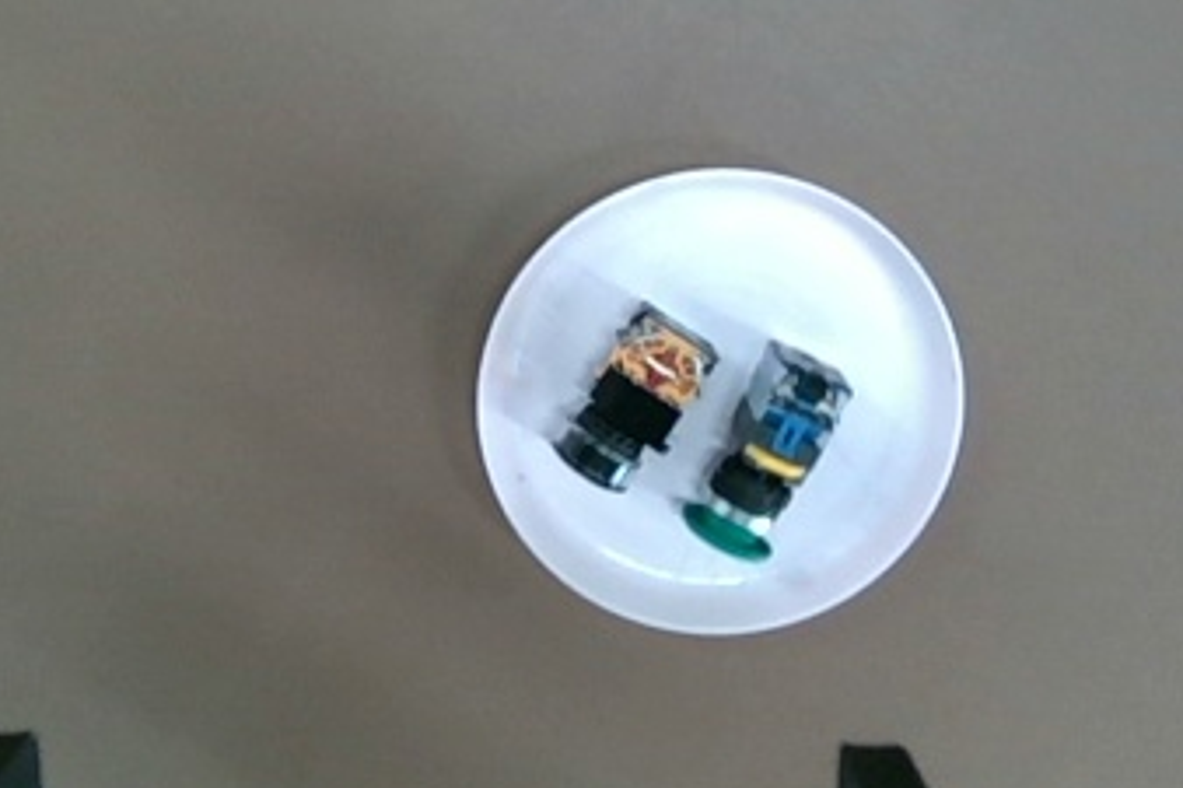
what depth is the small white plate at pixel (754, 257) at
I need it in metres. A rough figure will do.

0.52 m

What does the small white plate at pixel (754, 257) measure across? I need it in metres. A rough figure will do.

0.19 m

